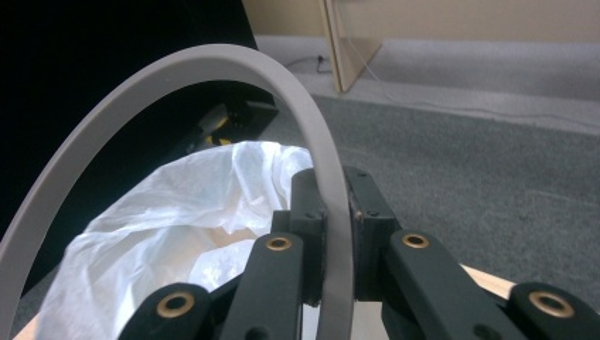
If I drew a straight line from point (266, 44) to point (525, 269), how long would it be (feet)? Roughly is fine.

7

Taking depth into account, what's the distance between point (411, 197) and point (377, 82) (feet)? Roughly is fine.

3

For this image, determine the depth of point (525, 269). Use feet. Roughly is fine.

3

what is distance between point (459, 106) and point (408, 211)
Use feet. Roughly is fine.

2

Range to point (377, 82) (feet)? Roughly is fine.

6

